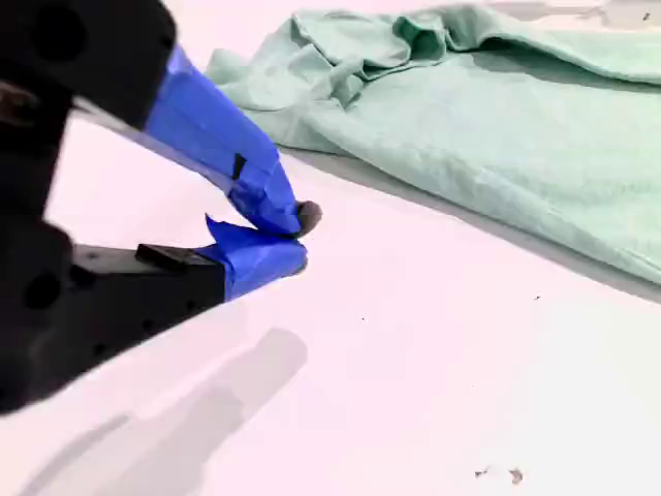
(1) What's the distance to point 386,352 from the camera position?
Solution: 12.7 cm
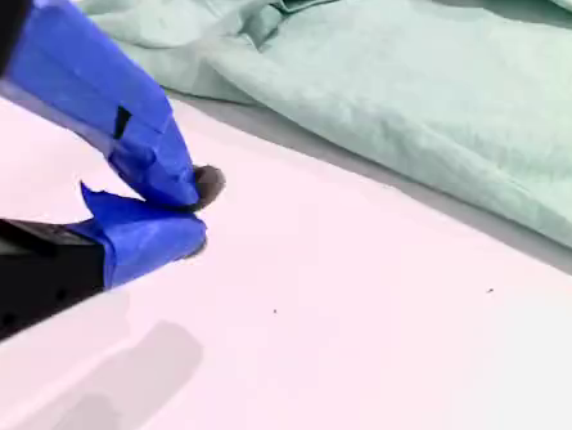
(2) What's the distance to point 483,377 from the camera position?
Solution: 12.3 cm
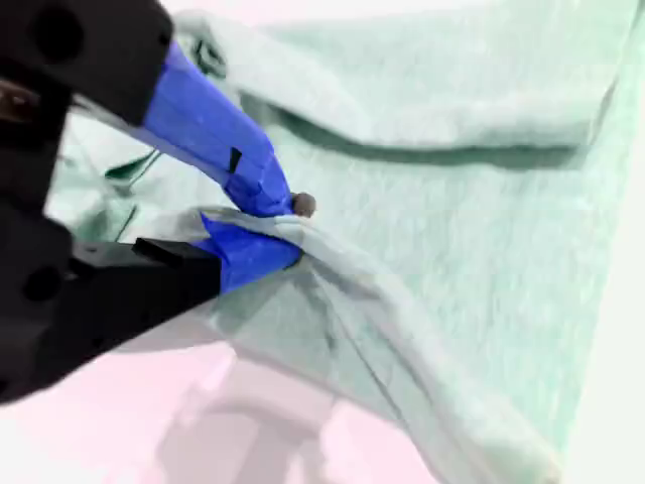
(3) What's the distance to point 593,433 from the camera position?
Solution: 11.0 cm
